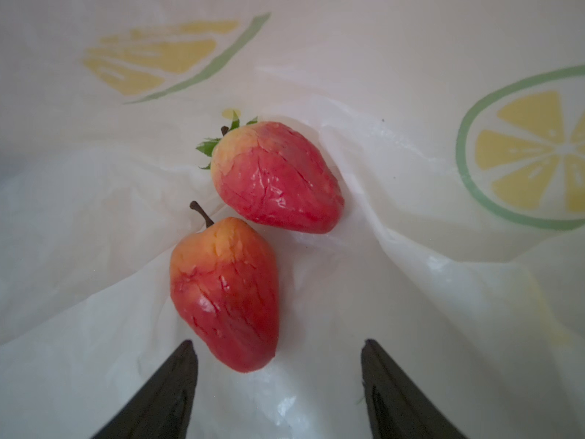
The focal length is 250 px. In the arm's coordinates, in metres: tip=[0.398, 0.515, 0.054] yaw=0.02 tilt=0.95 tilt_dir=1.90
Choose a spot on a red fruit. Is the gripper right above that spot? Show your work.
Red fruit: at (274, 180)
Spot straight below the gripper: (304, 348)
Offset right in the image ≈ 0.002 m
Offset up in the image ≈ 0.070 m
Image right, in the arm's axes = (cos(yaw), sin(yaw)) = (cos(0.02), sin(0.02)) = (1.000, 0.020)
Image up, in the arm's axes = (-sin(yaw), cos(yaw)) = (-0.020, 1.000)
Move = offset right · image right + offset up · image up = 0.002 · (1.000, 0.020) + 0.070 · (-0.020, 1.000) = (0.001, 0.070) m
Target = tip + move = (0.398, 0.515) + (0.001, 0.070) = (0.399, 0.585) m
Distance to move = √(0.001² + 0.070²) = 0.070 m
Lined up (within 0.02 m)? 0.070 ≥ 0.02, so no
